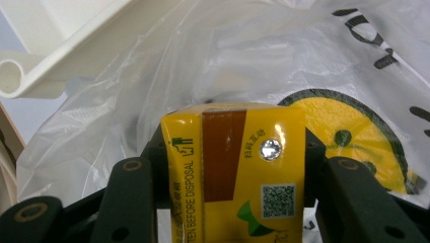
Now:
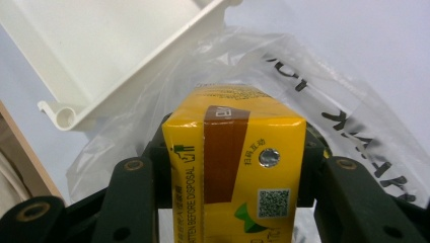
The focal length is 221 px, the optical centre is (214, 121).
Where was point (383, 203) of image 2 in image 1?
on the gripper
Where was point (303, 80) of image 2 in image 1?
[390, 51]
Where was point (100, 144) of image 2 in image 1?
[64, 125]
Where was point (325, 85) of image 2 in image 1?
[426, 63]
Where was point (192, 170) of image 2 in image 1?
moved
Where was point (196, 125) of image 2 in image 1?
moved
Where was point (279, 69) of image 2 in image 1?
[352, 29]
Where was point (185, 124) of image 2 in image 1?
moved
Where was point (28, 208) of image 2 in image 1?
on the gripper
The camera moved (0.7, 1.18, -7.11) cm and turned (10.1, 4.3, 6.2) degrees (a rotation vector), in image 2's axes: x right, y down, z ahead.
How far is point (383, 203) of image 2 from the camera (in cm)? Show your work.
Same point in image 1: it moves with the camera, so can't triangulate
Estimated depth ≈ 5.6 cm
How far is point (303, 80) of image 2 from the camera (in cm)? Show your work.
Same point in image 1: (390, 51)
Lens distortion: small
Corrected for the turn = (390, 51) rotated by (-10.1, -4.3, -6.2) degrees = (352, 79)
Shift in x = 352 − 303 = 49 px
Pixels from centre = 352 − 214 = 138 px
Depth = (focal length × move right − pixels from centre × move ahead) ÷ shift = (221 × 0.7 − 138 × (-7.11)) ÷ 49 = (154.7 − (-981.18)) ÷ 49 = 1135.88 ÷ 49 = 23.2 cm
